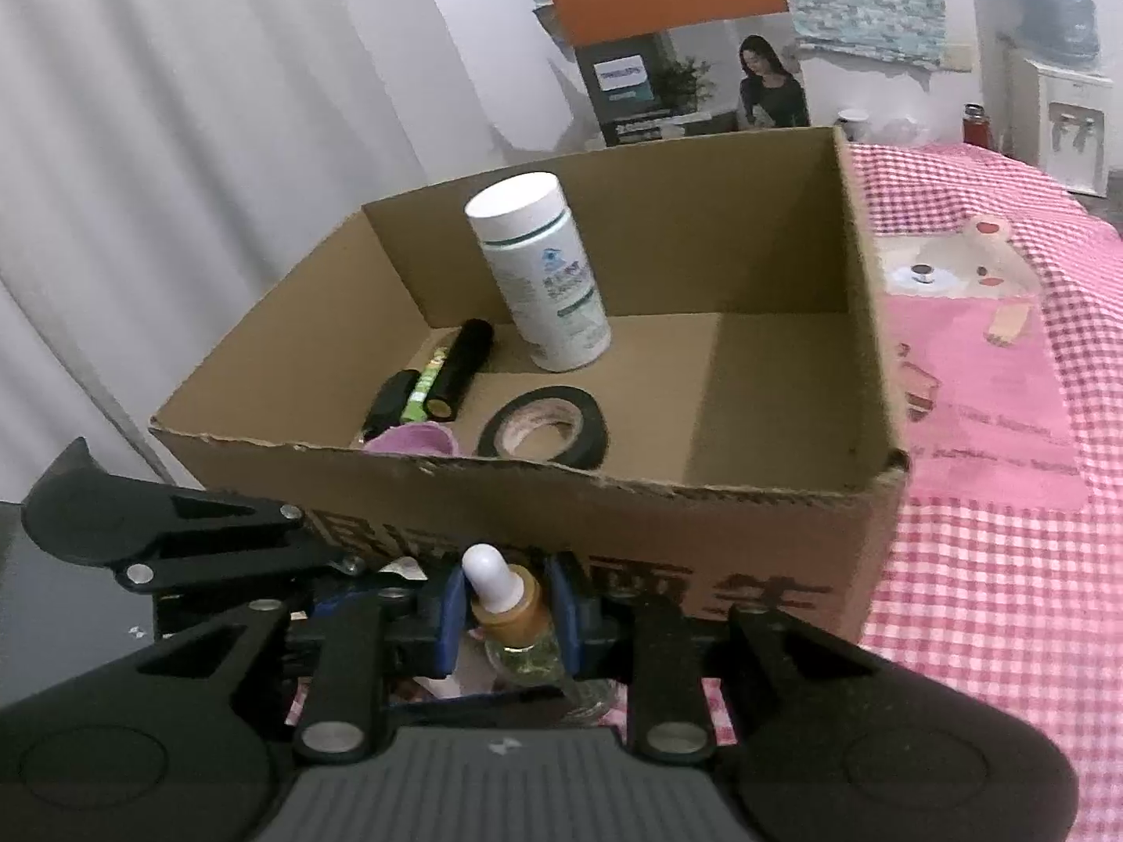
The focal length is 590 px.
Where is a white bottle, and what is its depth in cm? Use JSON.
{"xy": [520, 217], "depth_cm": 29.0}
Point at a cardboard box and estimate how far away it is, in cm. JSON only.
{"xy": [751, 461], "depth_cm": 26.9}
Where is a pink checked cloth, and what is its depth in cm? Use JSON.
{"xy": [998, 602], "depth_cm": 17.6}
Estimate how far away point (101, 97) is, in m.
0.810
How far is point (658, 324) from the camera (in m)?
0.359
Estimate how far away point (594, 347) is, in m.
0.351
